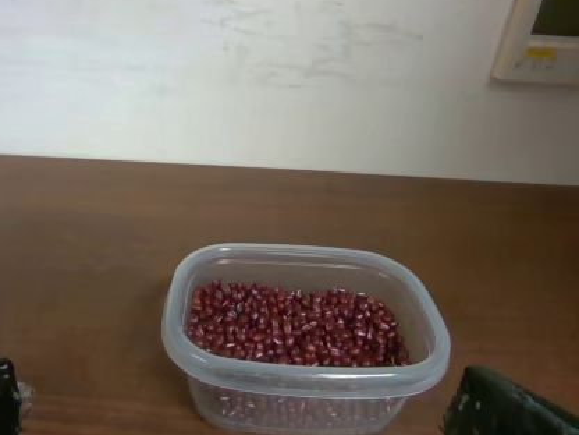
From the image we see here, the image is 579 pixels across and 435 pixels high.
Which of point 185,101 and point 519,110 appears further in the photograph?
point 519,110

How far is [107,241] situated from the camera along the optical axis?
1.412 ft

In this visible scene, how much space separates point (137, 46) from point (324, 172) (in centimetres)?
29.6

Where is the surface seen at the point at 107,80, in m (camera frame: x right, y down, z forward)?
(-0.230, -0.174, 0.551)

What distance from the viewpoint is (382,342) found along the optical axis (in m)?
0.292

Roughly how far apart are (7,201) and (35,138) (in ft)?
0.451

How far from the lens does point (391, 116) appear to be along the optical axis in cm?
61.4

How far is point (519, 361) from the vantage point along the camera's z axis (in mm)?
359

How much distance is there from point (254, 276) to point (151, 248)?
0.515 ft

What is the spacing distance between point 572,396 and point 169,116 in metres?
0.503

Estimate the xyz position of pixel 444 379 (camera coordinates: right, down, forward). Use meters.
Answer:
(0.109, 0.115, 0.332)

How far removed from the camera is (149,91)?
0.563m

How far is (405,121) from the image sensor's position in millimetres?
620

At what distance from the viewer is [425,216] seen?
55.3 cm

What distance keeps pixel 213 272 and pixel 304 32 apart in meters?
0.363

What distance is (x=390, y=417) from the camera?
268 mm

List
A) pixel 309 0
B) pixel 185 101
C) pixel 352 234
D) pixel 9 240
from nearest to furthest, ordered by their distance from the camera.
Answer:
1. pixel 9 240
2. pixel 352 234
3. pixel 309 0
4. pixel 185 101

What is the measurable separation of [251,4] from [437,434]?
0.472 metres

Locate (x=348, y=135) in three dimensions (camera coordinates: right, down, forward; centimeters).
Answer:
(7.8, -11.0, 62.2)

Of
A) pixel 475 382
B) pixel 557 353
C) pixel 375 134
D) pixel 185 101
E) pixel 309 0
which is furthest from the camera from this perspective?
pixel 375 134

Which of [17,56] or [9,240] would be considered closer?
[9,240]

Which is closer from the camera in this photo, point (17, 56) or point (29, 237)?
point (29, 237)

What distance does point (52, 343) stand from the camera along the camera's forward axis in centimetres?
31.0
